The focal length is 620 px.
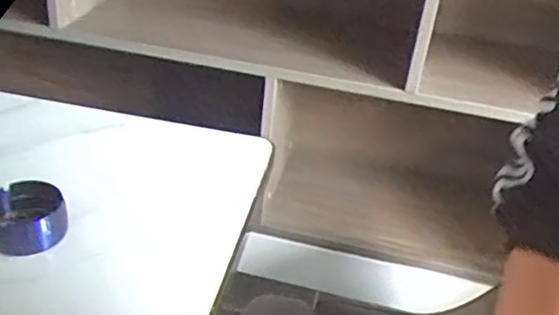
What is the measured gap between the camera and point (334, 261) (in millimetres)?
1196

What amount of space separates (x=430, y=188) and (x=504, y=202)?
945mm

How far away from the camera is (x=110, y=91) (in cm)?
130.0

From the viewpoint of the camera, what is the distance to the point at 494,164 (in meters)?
1.439

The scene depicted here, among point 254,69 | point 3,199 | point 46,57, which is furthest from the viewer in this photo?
point 46,57

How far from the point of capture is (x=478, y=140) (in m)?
1.461

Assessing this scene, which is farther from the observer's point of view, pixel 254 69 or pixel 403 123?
pixel 403 123

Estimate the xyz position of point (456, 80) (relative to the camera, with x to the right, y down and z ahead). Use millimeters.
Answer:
(299, -130, 1048)

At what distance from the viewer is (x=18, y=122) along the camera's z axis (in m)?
1.023

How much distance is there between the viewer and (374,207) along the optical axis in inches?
50.65

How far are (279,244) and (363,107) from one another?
41.6 cm

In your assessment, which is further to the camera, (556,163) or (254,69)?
(254,69)

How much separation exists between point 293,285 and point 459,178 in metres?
0.476

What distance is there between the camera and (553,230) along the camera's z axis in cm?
40.5

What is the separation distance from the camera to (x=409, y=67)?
947 mm

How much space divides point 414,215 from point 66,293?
0.775 m

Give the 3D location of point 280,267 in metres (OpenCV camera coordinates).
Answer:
(0.002, 0.212, 1.193)

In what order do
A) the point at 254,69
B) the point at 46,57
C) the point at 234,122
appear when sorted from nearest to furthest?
the point at 254,69, the point at 46,57, the point at 234,122

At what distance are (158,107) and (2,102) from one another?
0.378 metres

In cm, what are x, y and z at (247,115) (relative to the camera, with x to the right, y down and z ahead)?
(-7.5, -9.8, 141.5)

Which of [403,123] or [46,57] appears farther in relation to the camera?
[403,123]

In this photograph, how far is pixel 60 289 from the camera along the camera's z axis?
28.32 inches

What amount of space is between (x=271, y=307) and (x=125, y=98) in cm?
55.3
